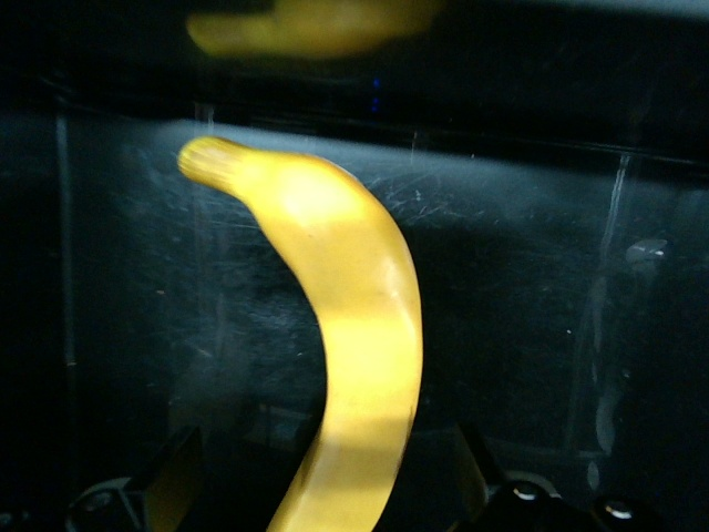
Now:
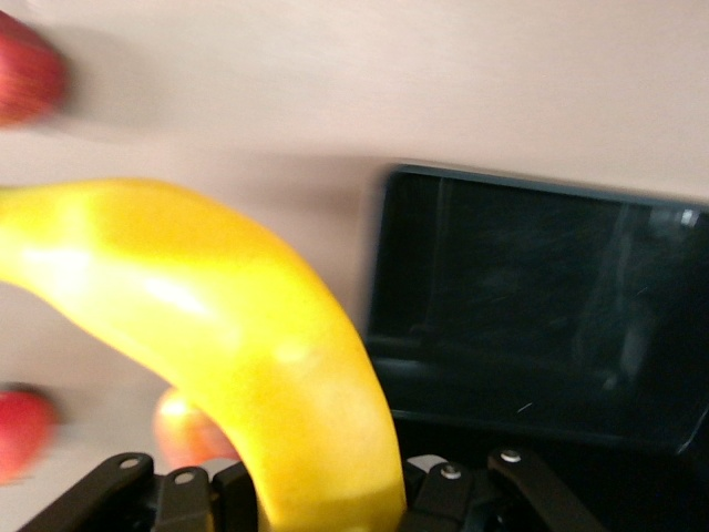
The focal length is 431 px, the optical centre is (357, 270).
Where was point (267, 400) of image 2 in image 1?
moved
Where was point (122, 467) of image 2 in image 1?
on the gripper
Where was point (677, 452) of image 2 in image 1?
out of view
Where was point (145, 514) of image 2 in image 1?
on the gripper
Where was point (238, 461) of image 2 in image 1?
on the gripper
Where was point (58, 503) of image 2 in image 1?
on the gripper
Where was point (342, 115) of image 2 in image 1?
out of view
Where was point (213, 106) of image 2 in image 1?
out of view
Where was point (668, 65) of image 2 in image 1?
out of view
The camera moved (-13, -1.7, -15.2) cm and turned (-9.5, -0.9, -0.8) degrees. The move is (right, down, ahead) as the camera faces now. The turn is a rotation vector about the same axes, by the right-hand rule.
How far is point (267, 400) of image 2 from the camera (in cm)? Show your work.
In image 1: it moved, so can't triangulate
Depth by eye ≈ 8.9 cm
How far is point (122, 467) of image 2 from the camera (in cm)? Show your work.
In image 1: it moves with the camera, so can't triangulate
Depth by eye ≈ 11.4 cm
